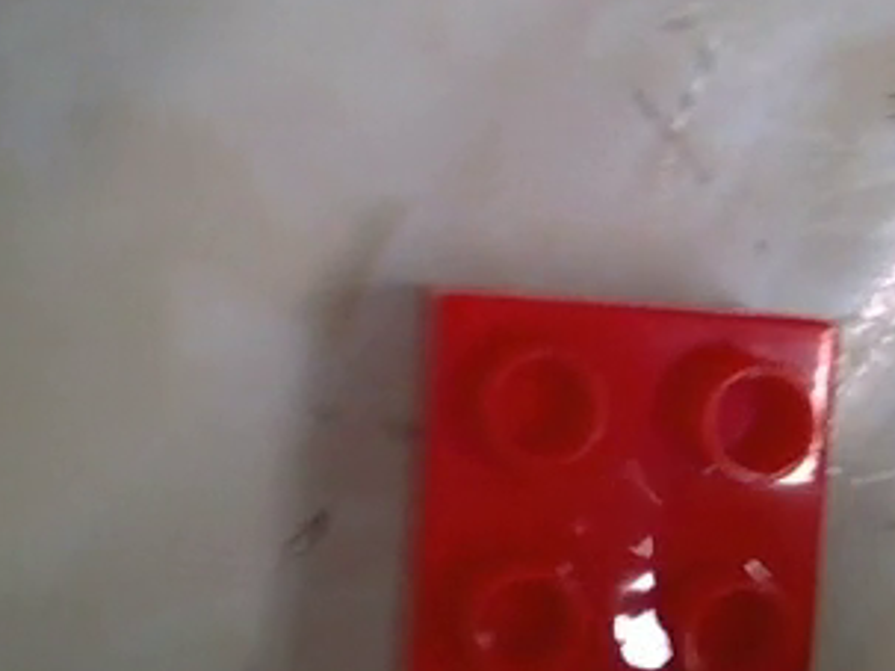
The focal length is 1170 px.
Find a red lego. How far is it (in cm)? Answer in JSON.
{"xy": [621, 477], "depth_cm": 9.0}
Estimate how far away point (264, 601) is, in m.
0.105
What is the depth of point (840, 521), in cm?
11.0
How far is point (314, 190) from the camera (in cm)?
10.5
